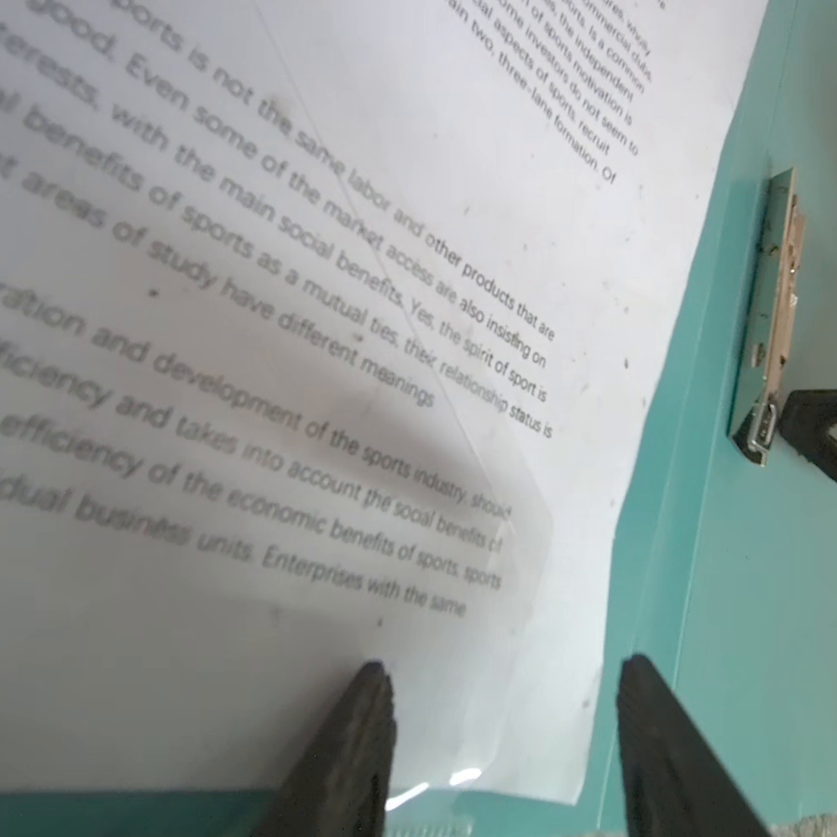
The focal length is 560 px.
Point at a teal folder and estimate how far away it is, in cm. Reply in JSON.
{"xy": [750, 592], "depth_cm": 19.2}
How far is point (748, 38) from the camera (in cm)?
19.3
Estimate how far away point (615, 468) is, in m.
0.142
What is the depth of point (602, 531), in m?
0.138
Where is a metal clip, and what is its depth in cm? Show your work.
Position in the image: (756, 403)
Edges: (749, 459), (793, 171)
Apparent span = sqrt((793 - 749)^2 + (459 - 171)^2) = 291 px
Real span ≈ 9.6 cm
Distance = focal length * real span / apparent span = 560 * 9.6 / 291 = 18.5 cm
